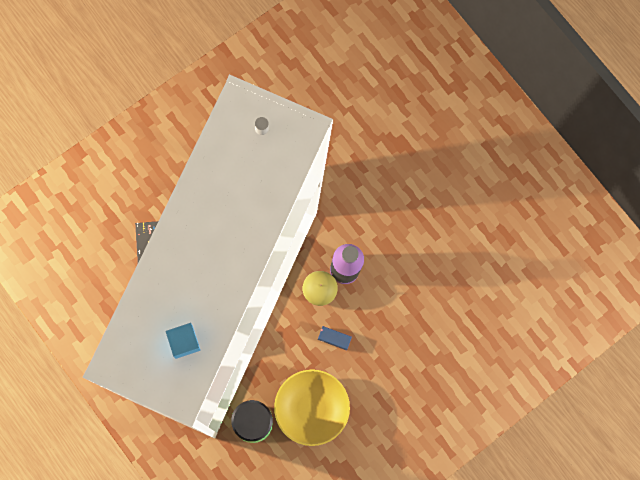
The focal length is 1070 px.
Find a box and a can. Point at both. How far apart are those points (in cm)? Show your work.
Box: at (334, 338), depth ≈ 205.5 cm
Can: at (252, 421), depth ≈ 193.0 cm
Gap in the image plane ≈ 20.3 cm
Depth gap = 205.5 - 193.0 = 12.5 cm
Total distance = √(gap in the image plane² + depth gap²) = √(20.3² + 12.5²) = 23.8 cm
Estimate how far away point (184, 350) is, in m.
1.440
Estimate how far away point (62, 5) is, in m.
3.035
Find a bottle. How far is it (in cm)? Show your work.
Position in the image: (346, 263)
Opposite edges: (333, 257), (360, 270)
Apparent span = √((360 - 333)² + (270 - 257)²) = 30 px
Physical span ≈ 5.6 cm
Distance = focal length × physical span / apparent span = 1070 × 5.6 / 30 = 199.7 cm
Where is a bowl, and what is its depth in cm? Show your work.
Position in the image: (312, 407)
Opposite edges: (285, 381), (338, 434)
Apparent span = √((338 - 285)² + (434 - 381)²) = 75 px
Physical span ≈ 14.1 cm
Distance = focal length × physical span / apparent span = 1070 × 14.1 / 75 = 201.2 cm
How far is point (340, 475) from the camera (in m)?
2.025
